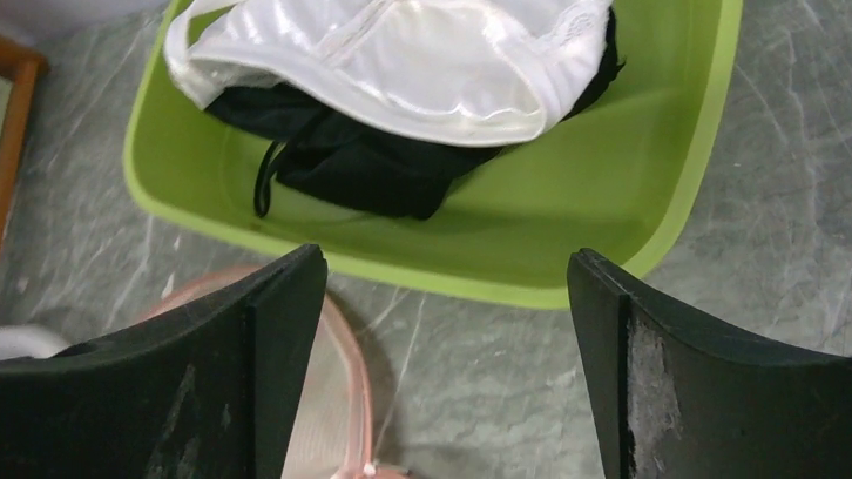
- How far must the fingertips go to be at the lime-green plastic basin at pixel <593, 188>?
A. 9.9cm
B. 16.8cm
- B
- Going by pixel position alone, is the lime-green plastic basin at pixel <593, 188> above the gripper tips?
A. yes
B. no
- A
